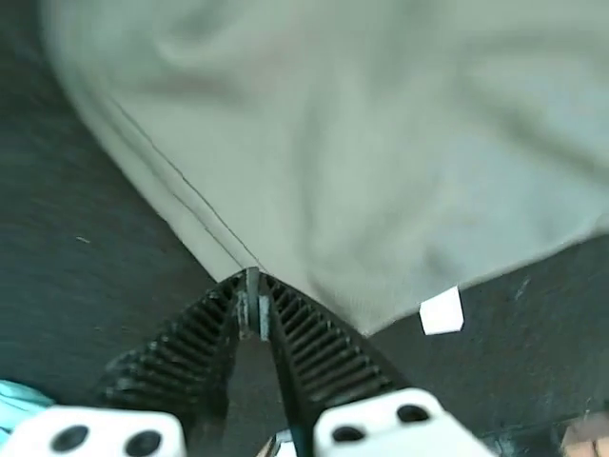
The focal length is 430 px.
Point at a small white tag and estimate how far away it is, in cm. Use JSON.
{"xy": [440, 312], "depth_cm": 19.7}
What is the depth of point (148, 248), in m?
0.175
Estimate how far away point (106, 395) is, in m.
0.081
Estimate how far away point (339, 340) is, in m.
0.100
